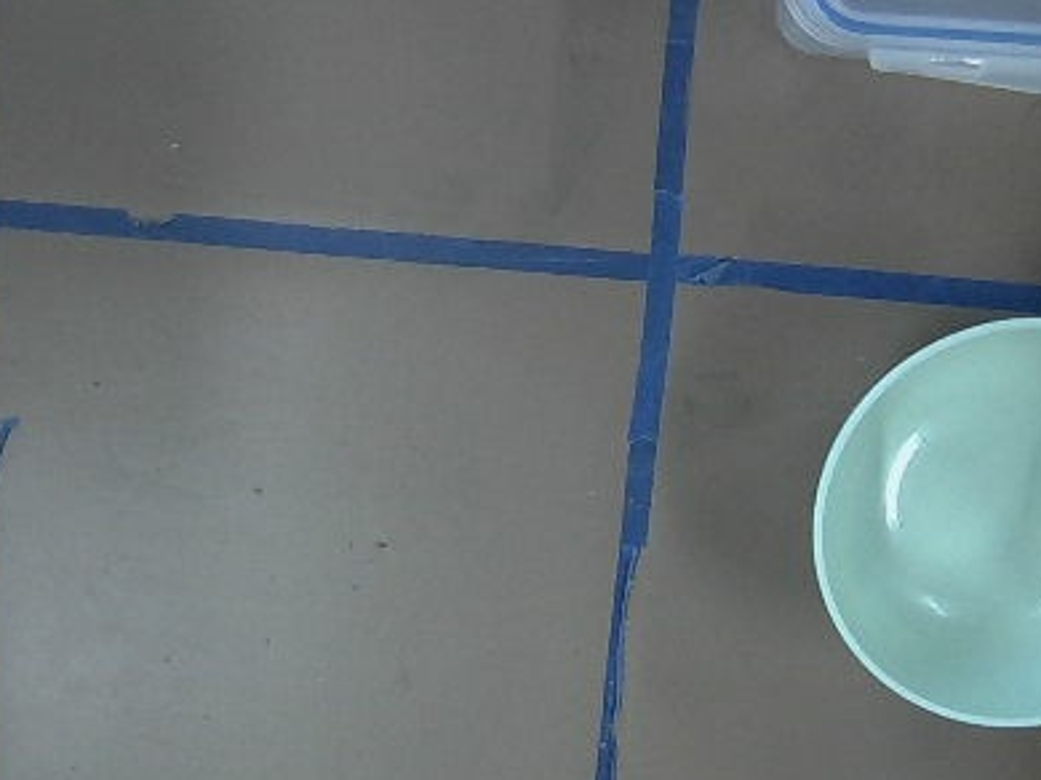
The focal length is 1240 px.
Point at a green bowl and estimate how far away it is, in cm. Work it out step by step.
Pixel: (1026, 490)
Opposite edges: (1023, 319), (1023, 725)
Span in the image = 725 − 319 = 406 px
True span ≈ 13.5 cm
Depth = focal length × true span ÷ span in the image = 1240 × 13.5 ÷ 406 = 41.2 cm
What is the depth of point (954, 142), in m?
0.44
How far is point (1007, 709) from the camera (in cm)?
41.8
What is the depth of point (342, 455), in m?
0.46
